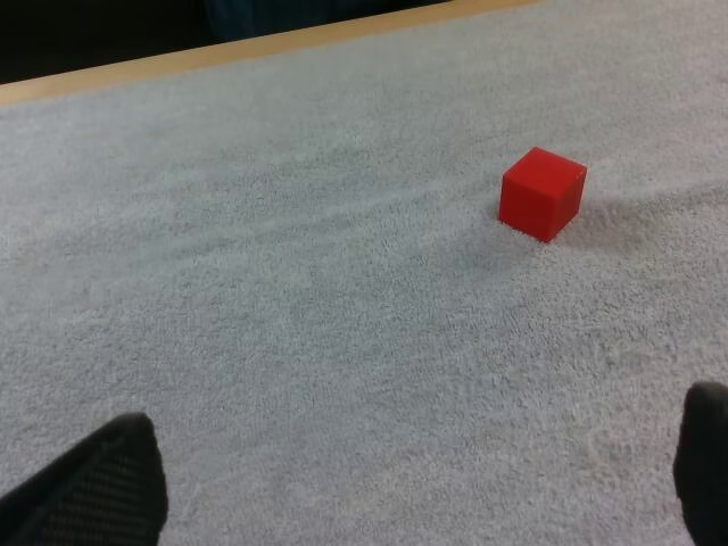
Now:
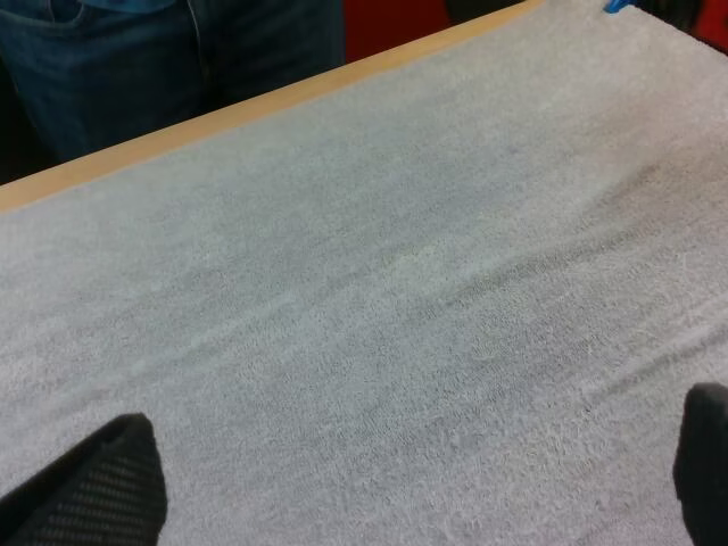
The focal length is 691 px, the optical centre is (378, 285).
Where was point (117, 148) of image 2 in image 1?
[286, 34]
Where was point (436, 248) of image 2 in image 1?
[615, 162]
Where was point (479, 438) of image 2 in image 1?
[643, 360]
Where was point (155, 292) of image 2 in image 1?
[297, 162]
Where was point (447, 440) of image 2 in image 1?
[603, 354]
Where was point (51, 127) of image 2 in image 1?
[226, 18]
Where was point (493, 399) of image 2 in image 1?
[666, 322]
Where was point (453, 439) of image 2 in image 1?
[611, 353]
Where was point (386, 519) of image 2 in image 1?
[514, 420]
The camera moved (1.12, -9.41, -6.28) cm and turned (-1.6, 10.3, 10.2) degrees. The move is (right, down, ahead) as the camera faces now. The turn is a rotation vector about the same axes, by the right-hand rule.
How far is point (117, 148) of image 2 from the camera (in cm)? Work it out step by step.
Same point in image 1: (286, 34)
Lens distortion: small
Corrected for the turn = (286, 34) rotated by (1.6, -10.3, -10.2) degrees = (106, 32)
Parallax in y = 32 - 148 = -116 px
Pixels from centre = 32 - 285 = -253 px
Depth = (focal length · move down - pixels from centre · move ahead) / parallax = (691 · (-9.41) - (-253) · (-6.28)) / (-116) = (-6502.31 - 1588.84) / (-116) = -8091.15 / (-116) = 69.8 cm
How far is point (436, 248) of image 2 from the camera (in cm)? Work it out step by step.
Same point in image 1: (615, 162)
Lens distortion: small
Corrected for the turn = (615, 162) rotated by (1.6, -10.3, -10.2) degrees = (459, 120)
Parallax in y = 120 - 248 = -128 px
Pixels from centre = 120 - 285 = -165 px
Depth = (focal length · move down - pixels from centre · move ahead) / parallax = (691 · (-9.41) - (-165) · (-6.28)) / (-128) = (-6502.31 - 1036.2) / (-128) = -7538.51 / (-128) = 58.9 cm
